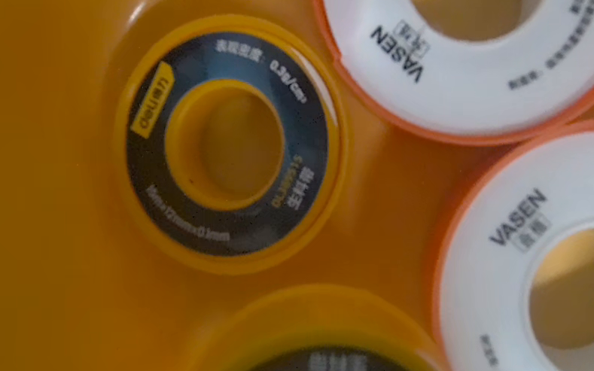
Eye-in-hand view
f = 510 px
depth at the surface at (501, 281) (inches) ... 4.1
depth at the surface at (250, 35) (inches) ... 4.6
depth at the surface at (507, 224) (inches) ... 4.0
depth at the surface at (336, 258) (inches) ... 5.2
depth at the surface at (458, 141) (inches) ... 4.1
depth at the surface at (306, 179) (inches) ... 4.7
